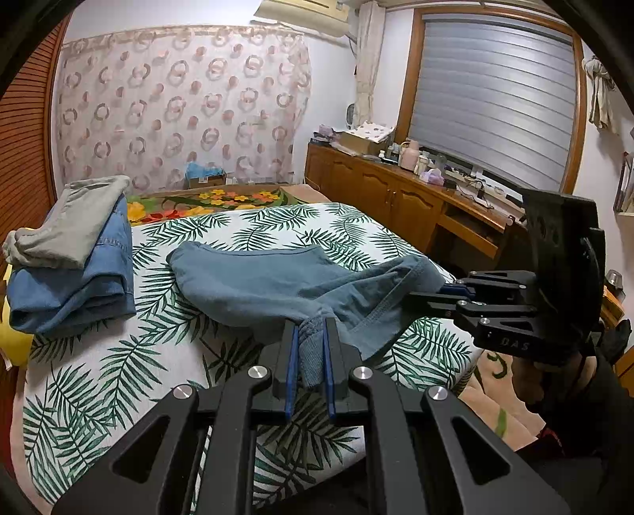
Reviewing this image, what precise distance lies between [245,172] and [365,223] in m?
1.770

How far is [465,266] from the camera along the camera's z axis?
139.4cm

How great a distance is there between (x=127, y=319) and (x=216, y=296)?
0.158m

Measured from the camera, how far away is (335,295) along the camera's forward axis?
0.159m

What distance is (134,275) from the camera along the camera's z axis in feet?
0.914

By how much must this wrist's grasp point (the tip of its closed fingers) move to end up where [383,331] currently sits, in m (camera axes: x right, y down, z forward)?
(0.045, 0.006, 0.013)

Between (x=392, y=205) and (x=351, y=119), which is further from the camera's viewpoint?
(x=351, y=119)

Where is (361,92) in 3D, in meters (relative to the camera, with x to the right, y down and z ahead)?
(0.467, -1.617, 1.828)

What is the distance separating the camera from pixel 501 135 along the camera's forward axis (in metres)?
1.110

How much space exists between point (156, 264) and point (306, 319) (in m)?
0.296

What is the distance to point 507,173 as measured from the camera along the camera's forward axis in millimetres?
1175

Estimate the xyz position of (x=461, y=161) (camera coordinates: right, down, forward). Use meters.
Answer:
(1.126, -0.792, 1.474)

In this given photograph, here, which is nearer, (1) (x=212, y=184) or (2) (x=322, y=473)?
(2) (x=322, y=473)

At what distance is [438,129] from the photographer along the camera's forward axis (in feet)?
5.042

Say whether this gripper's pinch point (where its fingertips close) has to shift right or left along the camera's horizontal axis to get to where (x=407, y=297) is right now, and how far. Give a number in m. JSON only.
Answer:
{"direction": "right", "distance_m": 0.061}

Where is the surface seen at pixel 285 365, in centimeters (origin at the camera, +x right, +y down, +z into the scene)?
(-0.9, 3.4, 7.9)

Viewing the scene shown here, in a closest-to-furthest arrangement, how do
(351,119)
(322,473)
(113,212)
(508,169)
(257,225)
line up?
(322,473)
(113,212)
(257,225)
(508,169)
(351,119)

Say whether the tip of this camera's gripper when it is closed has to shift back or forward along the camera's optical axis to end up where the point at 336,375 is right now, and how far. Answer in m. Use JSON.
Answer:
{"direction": "back", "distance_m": 0.057}

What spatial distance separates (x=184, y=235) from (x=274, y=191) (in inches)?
45.02

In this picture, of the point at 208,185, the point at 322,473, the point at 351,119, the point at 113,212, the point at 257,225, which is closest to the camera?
the point at 322,473

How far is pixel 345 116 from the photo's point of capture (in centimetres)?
215.0

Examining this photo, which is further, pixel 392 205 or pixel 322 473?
pixel 392 205

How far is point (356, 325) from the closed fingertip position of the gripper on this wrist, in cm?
3.1

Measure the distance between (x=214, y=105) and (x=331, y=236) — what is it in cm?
182.6

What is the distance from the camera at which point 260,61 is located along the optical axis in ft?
4.828

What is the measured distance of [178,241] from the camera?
1.196ft

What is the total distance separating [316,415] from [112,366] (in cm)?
20.1
